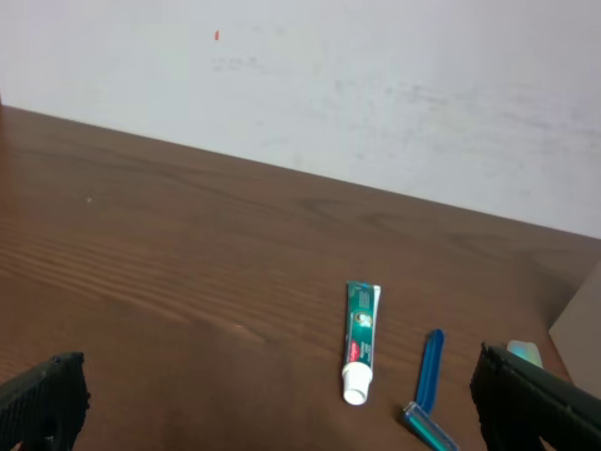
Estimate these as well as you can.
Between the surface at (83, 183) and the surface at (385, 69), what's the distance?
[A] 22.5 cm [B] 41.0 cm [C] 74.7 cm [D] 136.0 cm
[B] 41.0 cm
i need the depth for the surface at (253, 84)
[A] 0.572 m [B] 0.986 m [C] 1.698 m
[A] 0.572 m
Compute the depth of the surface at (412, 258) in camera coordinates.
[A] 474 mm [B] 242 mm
[A] 474 mm
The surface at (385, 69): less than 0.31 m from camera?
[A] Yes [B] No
[B] No
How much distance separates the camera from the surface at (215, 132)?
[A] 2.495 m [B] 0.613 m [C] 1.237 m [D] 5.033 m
[B] 0.613 m
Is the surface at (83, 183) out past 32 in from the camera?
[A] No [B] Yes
[A] No
